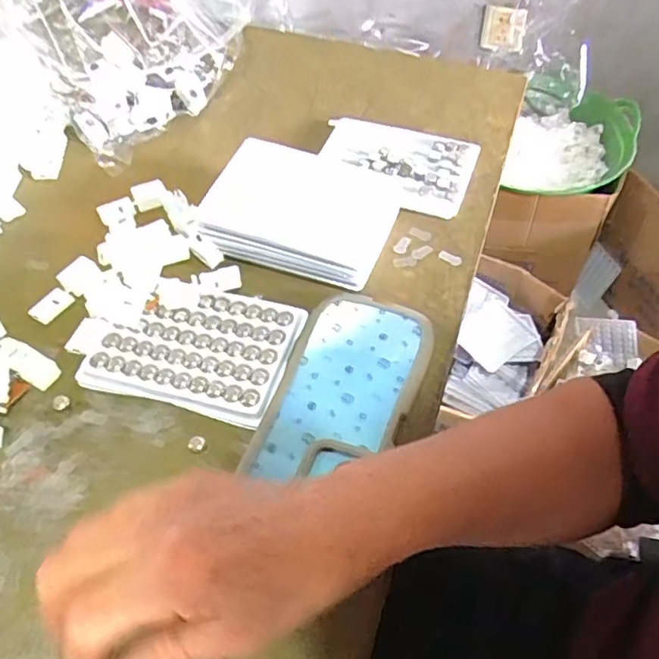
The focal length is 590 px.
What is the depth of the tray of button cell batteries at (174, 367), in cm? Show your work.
Endpoints: (78, 326), (281, 377)
Actual size ≈ 14.0 cm
Size in the image = sqrt((281 - 78)^2 + (377 - 326)^2) = 209 px
Distance from the camera = focal length * actual size / size in the image = 590 * 14.0 / 209 = 39.5 cm
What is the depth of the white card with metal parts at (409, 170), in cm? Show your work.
Endpoints: (322, 147), (469, 184)
Actual size ≈ 13.2 cm
Size in the image = sqrt((469 - 322)^2 + (184 - 147)^2) = 152 px
Distance from the camera = focal length * actual size / size in the image = 590 * 13.2 / 152 = 51.2 cm
